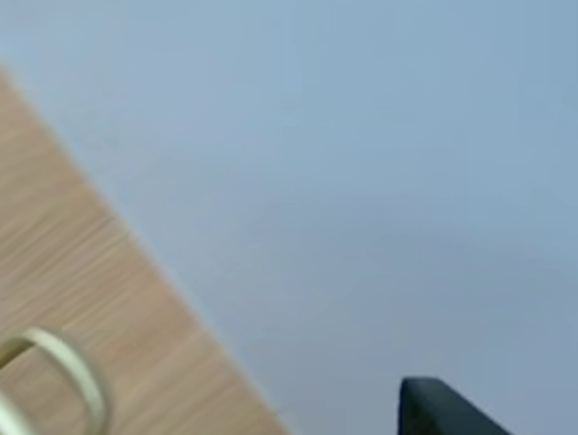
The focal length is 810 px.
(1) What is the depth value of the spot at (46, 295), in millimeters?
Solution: 379
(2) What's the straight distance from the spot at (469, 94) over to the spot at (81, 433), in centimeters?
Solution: 22.1
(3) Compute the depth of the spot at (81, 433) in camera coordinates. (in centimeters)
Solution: 35.1
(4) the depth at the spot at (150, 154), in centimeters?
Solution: 39.2
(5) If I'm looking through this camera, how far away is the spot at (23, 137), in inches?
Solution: 16.5
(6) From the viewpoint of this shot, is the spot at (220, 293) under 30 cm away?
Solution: No
